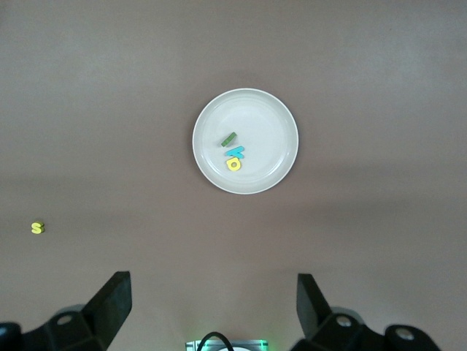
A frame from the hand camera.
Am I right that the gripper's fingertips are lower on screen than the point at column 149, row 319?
No.
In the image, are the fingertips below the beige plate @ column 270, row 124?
Yes.
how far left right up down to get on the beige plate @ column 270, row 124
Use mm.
Right 81 mm, up 114 mm.
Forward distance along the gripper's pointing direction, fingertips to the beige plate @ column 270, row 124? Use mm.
389 mm.
